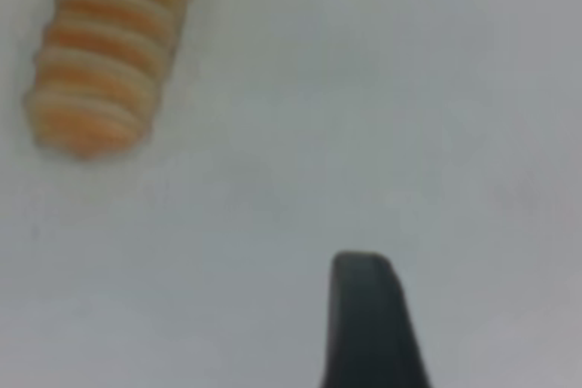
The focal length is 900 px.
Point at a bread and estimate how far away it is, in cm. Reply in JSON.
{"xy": [110, 36], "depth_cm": 41.9}
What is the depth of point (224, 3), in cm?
48.1
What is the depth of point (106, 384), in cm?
40.8
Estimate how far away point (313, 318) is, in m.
0.428
